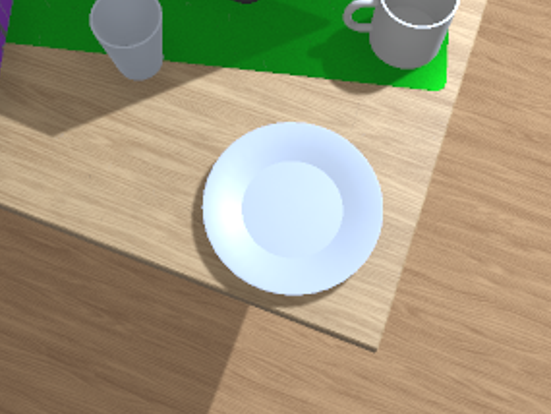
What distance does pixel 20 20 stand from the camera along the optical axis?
905mm

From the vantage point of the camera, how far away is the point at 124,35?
876 mm

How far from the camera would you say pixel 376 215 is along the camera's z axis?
81.8cm

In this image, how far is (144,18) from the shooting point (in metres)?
0.85

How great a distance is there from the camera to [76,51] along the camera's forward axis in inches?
35.18

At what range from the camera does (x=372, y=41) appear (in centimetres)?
89.0
